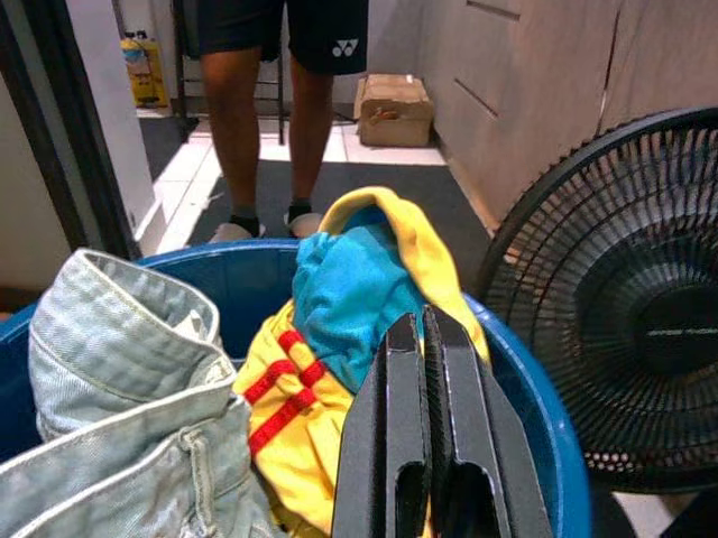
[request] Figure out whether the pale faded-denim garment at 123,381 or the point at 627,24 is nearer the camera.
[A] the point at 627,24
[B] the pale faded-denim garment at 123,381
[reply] [B] the pale faded-denim garment at 123,381
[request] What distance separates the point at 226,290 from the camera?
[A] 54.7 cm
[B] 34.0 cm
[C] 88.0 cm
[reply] [B] 34.0 cm
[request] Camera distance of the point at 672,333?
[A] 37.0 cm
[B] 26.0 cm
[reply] [A] 37.0 cm
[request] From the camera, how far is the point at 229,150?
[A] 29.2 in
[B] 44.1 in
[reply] [B] 44.1 in
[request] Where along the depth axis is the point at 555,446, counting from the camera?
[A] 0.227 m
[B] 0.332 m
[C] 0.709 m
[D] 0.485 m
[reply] [A] 0.227 m
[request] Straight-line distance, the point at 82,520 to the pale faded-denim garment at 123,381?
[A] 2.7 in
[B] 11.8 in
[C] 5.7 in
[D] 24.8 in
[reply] [A] 2.7 in
